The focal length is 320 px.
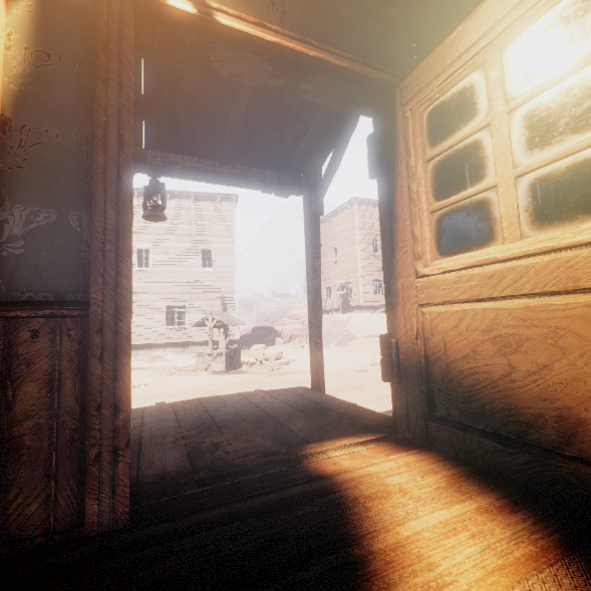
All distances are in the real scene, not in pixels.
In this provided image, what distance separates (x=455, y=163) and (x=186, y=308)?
2131 centimetres

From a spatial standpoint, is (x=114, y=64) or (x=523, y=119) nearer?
(x=114, y=64)

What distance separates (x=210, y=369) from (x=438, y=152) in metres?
12.3

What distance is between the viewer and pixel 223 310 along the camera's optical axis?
21.8 meters

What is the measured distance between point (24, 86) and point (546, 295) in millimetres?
2232

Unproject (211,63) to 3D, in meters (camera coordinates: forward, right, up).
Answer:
(1.78, -0.47, 1.29)

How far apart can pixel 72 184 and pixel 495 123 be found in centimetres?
186

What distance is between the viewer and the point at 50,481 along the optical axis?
1172 millimetres

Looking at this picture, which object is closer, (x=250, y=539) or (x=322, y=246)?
(x=250, y=539)

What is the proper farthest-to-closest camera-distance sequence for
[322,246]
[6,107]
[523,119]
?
[322,246], [523,119], [6,107]

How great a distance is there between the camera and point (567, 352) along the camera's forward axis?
1182 mm

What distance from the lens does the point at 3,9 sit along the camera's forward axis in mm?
1261

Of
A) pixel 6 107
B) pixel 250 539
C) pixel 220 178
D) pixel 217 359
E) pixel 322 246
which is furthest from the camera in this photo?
pixel 322 246

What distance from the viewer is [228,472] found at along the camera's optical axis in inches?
64.2

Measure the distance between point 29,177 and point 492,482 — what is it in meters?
2.27

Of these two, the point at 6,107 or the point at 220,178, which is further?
the point at 220,178

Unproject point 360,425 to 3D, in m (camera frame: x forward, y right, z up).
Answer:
(2.27, 0.46, -0.92)

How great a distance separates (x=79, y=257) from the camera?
1.31 metres

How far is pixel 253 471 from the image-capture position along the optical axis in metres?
1.63

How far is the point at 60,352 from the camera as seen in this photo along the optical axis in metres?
1.22

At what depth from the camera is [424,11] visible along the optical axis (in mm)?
2338

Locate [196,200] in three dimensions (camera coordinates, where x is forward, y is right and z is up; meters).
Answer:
(22.48, -6.94, 6.67)

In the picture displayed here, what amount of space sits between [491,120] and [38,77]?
1.96m
